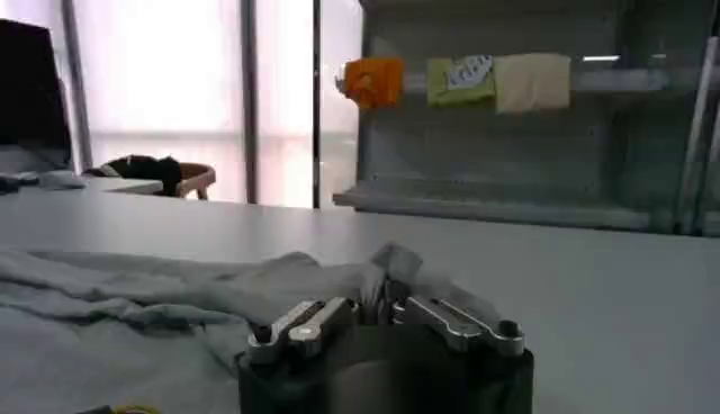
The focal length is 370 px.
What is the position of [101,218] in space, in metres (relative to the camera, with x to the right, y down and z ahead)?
(-0.415, 0.008, 0.584)

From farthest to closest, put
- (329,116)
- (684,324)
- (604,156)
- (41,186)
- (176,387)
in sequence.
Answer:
(329,116) → (604,156) → (41,186) → (684,324) → (176,387)

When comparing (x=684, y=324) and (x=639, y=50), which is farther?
(x=639, y=50)

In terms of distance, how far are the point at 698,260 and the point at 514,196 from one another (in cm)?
79.6

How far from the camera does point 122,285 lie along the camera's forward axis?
302 millimetres

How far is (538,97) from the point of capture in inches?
39.84

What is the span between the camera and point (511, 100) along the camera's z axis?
1025mm

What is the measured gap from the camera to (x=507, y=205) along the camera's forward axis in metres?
1.092

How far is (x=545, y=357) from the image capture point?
23.9 cm

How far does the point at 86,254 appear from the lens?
1.247 feet

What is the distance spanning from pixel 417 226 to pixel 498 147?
3.235 ft

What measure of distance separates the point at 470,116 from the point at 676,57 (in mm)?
622

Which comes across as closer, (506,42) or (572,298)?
(572,298)

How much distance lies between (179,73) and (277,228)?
1928mm

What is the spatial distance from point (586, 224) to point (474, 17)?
2.807 feet

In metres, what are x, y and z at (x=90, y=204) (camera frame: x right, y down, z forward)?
(-0.515, -0.018, 0.695)

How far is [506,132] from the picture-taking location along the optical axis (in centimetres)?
139.7

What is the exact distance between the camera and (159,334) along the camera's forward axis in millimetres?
239

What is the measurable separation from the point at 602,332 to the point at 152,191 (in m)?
1.040

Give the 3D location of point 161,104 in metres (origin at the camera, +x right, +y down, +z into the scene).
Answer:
(-1.163, -0.630, 2.122)

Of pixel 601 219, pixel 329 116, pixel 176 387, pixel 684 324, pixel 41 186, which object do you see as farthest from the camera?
pixel 329 116

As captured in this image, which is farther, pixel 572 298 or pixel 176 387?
pixel 572 298

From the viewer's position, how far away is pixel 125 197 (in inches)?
30.13
